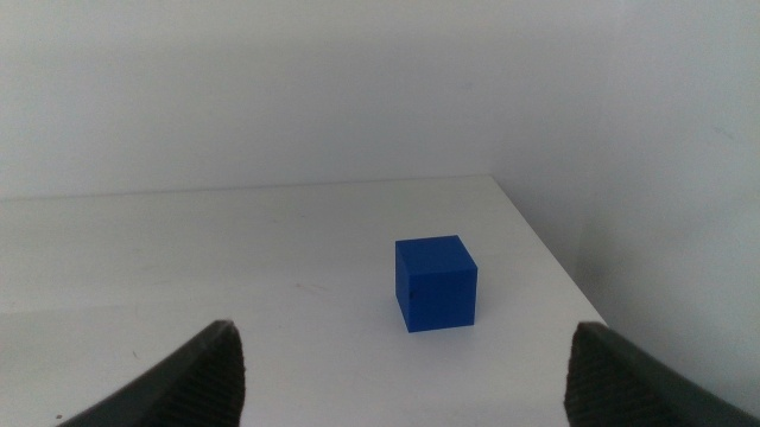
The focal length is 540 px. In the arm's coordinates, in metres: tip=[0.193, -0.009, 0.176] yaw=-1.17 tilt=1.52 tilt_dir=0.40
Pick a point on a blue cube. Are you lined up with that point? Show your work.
Blue cube: at (434, 282)
Spot straight below the gripper: below the picture
Gap right in the picture ≈ 0.030 m
Gap up in the picture ≈ 0.234 m
Picture right, in the arm's axes = (cos(yaw), sin(yaw)) = (cos(-1.17), sin(-1.17)) = (0.390, -0.921)
Picture up, in the arm's axes = (-sin(yaw), cos(yaw)) = (0.921, 0.390)
Move = gap right × picture right + gap up × picture up = 0.030 × (0.390, -0.921) + 0.234 × (0.921, 0.390) = (0.227, 0.064) m
Goal = tip + move = (0.193, -0.009) + (0.227, 0.064) = (0.420, 0.055) m
Length of the move = √(0.227² + 0.064²) = 0.236 m
Lined up (within 0.02 m)? 0.236 ≥ 0.02, so no
